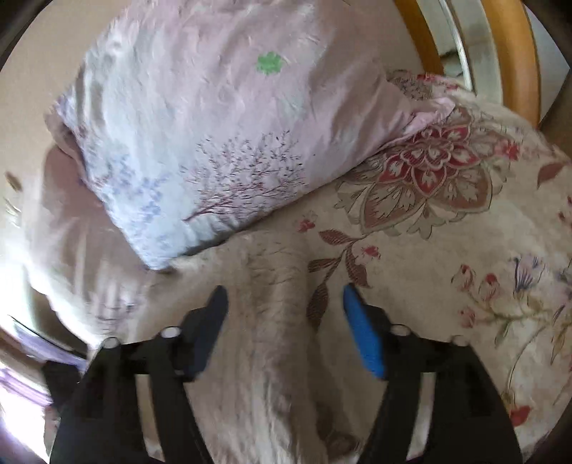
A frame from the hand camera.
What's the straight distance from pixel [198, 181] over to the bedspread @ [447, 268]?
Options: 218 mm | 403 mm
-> 218 mm
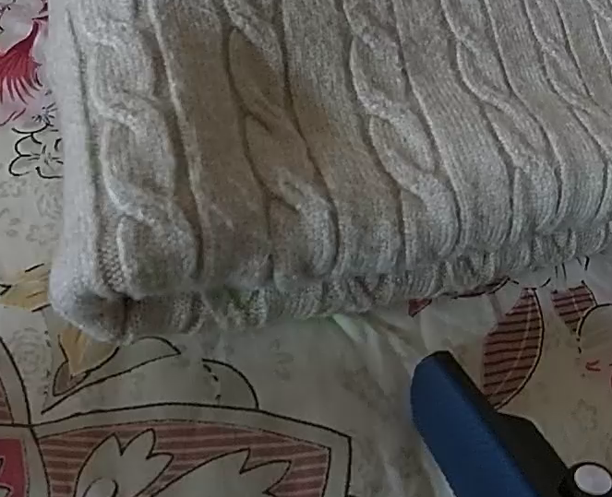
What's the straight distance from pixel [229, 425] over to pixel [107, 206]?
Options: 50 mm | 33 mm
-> 50 mm
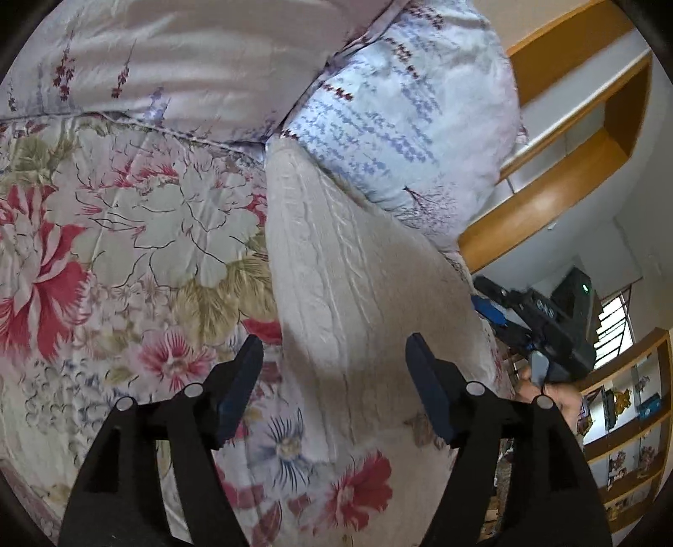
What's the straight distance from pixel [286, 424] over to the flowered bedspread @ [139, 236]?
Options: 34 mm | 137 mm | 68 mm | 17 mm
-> 137 mm
